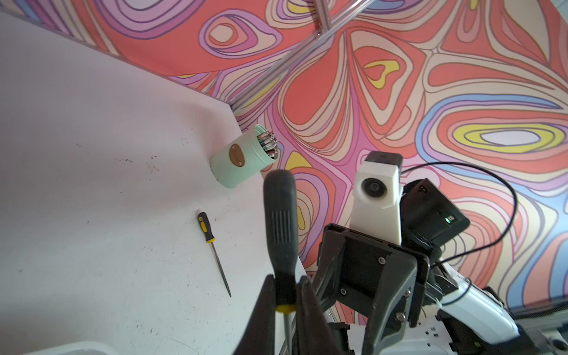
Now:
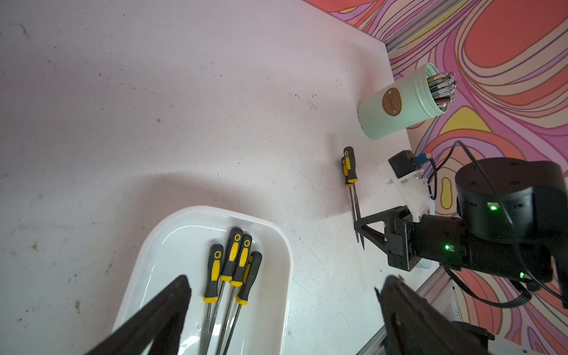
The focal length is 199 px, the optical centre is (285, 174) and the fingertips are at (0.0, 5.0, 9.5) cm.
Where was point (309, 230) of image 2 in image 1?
[164, 313]
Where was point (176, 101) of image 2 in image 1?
out of view
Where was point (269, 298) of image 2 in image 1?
out of view
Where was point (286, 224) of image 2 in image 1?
[126, 322]
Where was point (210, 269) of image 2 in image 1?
out of view
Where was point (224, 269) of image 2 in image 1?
out of view
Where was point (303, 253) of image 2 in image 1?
[159, 347]
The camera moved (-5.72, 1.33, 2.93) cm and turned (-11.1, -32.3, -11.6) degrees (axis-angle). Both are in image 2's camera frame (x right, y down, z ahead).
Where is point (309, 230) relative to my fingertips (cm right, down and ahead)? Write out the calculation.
Same point in image 1: (164, 313)
Lens distortion: small
Corrected for the turn = (164, 313) rotated by (11.1, 32.3, 11.6) degrees = (277, 235)
Disparity in x = 277 − 309 = -32 px
Pixels from centre = 277 − 285 = -8 px
Depth = (focal length × move right − pixels from centre × move ahead) ÷ disparity = (199 × (-5.72) − (-8) × 2.93) ÷ (-32) = (-1138.28 − (-23.44)) ÷ (-32) = -1114.84 ÷ (-32) = 34.8 cm
Right of the camera ≈ 4.3 cm
Down from the camera ≈ 9.0 cm
Offset = (right, down, depth) − fingertips = (4.3, 9.0, 34.8) − (0.0, 5.0, 9.5) = (4.3, 4.0, 25.3) cm
Would closing now pinch that exact spot? no
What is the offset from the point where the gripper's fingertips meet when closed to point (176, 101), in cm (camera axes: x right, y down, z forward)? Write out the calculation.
Same point in image 1: out of view, so can't triangulate
Depth ≈ 26.9 cm
Right of the camera ≈ -14.8 cm
Down from the camera ≈ -9.3 cm
Offset = (right, down, depth) − fingertips = (-14.8, -9.3, 26.9) − (0.0, 5.0, 9.5) = (-14.8, -14.3, 17.4) cm
Would closing now pinch that exact spot? no
